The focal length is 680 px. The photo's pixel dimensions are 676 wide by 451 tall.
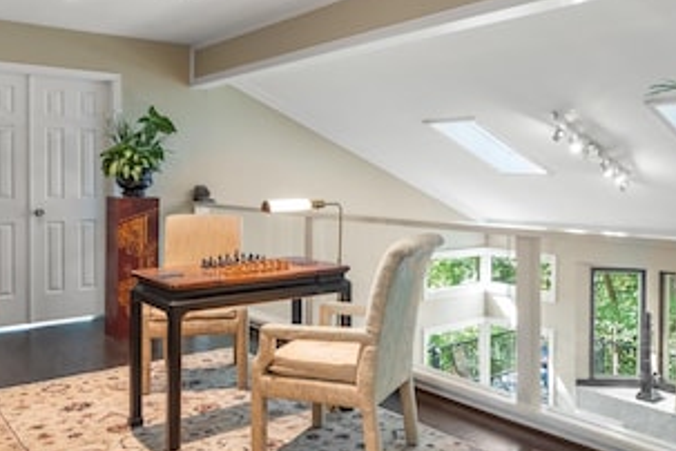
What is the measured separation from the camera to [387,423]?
3585mm

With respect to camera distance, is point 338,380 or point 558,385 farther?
point 558,385

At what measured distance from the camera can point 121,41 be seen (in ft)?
20.9

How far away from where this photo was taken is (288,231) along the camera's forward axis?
5.46m

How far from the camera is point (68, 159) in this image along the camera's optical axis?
6266 millimetres

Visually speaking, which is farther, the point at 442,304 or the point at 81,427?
the point at 442,304

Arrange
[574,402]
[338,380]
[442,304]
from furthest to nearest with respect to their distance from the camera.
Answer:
[442,304] → [574,402] → [338,380]

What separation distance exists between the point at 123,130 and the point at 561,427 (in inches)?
174

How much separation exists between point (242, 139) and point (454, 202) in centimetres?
268

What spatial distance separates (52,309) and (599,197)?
197 inches

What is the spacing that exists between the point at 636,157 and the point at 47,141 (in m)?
5.01

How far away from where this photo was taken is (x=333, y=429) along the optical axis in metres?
3.52

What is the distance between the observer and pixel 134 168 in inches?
229

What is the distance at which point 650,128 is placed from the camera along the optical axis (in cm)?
483

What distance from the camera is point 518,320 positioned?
3.50m

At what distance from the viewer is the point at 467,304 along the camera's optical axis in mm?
5049

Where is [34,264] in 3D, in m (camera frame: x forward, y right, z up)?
(6.12, -2.51, -0.30)

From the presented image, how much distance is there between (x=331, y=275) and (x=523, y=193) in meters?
3.89

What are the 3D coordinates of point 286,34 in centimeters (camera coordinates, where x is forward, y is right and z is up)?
(527, -38, 149)

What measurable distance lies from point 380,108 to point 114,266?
2.72m

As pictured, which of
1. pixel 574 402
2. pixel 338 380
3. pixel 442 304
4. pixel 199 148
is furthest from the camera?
pixel 199 148

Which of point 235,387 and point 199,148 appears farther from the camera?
point 199,148

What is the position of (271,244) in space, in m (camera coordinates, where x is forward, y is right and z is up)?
(5.72, -0.52, -0.14)
